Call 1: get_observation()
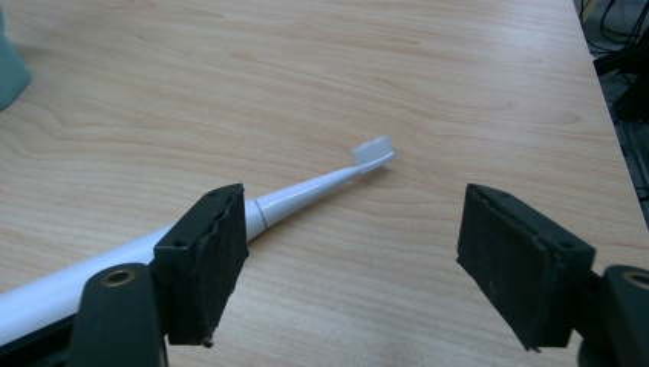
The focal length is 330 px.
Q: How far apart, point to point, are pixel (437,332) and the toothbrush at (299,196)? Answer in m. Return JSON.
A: {"result_m": 0.089}
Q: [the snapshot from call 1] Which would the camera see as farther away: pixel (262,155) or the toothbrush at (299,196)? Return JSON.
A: {"result": "pixel (262,155)"}
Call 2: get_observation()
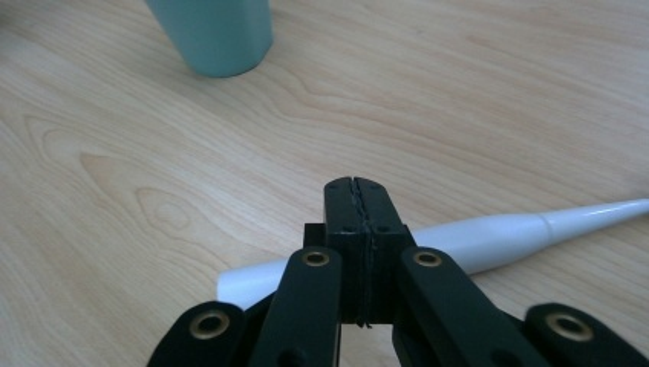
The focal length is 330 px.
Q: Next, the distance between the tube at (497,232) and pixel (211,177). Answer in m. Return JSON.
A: {"result_m": 0.157}
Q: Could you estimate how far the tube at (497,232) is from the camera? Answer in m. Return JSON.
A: {"result_m": 0.149}
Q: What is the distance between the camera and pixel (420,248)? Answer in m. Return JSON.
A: {"result_m": 0.076}
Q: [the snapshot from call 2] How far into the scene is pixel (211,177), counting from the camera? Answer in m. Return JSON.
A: {"result_m": 0.201}
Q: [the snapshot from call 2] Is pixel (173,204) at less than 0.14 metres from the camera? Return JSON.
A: {"result": false}
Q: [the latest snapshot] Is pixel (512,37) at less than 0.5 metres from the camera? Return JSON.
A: {"result": true}
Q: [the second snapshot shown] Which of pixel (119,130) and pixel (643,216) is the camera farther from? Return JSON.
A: {"result": "pixel (119,130)"}
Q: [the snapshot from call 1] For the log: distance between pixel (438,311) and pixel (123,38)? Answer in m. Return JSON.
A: {"result_m": 0.316}
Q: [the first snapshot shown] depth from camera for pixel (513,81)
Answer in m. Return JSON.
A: {"result_m": 0.248}
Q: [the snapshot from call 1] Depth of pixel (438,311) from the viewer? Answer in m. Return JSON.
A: {"result_m": 0.149}
